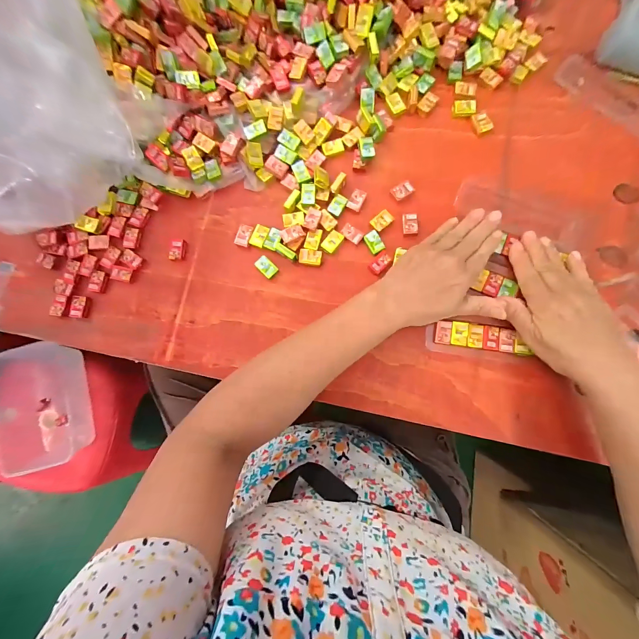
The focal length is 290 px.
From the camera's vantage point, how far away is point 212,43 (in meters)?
0.346

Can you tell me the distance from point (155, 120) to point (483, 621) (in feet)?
1.751

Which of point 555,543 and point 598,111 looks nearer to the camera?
point 598,111

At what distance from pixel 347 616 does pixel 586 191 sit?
0.475 metres

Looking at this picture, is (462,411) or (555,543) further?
(555,543)

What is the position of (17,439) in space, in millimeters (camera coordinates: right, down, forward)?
(-610, 242, 593)

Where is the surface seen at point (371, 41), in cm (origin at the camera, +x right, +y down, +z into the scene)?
(6.1, -32.6, 34.5)

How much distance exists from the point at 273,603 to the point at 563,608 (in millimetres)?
540

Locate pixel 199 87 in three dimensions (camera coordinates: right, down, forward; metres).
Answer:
(-0.140, -0.269, 0.342)

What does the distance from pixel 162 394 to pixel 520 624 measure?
0.483 m

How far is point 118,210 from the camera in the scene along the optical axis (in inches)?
13.93

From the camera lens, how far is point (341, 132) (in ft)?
1.186

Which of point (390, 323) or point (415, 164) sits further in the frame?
point (415, 164)

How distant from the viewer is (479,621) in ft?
0.613

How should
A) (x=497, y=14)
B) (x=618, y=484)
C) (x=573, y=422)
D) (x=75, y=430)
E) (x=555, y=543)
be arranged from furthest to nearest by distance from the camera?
(x=75, y=430)
(x=555, y=543)
(x=497, y=14)
(x=573, y=422)
(x=618, y=484)

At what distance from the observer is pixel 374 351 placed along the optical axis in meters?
0.331

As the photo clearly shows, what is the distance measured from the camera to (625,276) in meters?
0.332

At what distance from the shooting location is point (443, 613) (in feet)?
0.614

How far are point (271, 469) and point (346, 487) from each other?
0.108 m

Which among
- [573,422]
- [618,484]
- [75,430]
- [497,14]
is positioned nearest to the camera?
[618,484]

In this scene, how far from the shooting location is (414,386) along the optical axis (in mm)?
329

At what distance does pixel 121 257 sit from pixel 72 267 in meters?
0.060

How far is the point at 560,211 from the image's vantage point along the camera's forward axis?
1.135 ft
